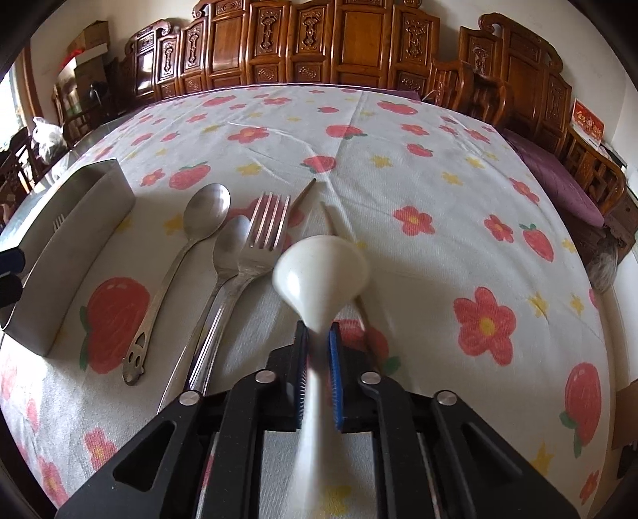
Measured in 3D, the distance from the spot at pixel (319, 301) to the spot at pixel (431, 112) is 480 millimetres.
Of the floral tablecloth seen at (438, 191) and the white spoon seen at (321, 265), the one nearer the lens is the white spoon.
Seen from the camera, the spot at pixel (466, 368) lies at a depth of 116 millimetres.
